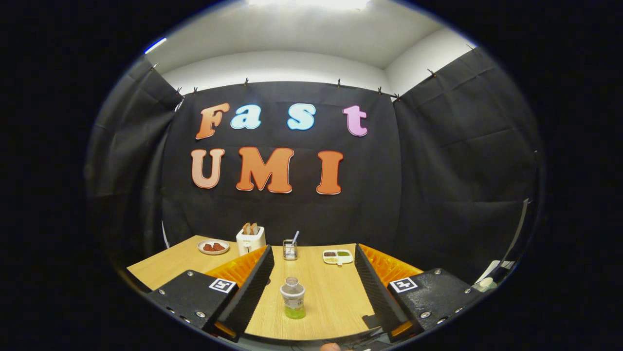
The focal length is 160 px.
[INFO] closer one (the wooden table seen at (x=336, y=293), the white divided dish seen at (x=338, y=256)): The wooden table.
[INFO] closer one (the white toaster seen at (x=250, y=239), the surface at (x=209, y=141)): The white toaster seen at (x=250, y=239).
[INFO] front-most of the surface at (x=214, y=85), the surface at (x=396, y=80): The surface at (x=214, y=85).
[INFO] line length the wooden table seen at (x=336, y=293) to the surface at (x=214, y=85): 199.2 cm.
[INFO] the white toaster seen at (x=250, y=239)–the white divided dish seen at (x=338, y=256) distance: 43.7 cm.
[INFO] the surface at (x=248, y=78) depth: 108.7 cm.
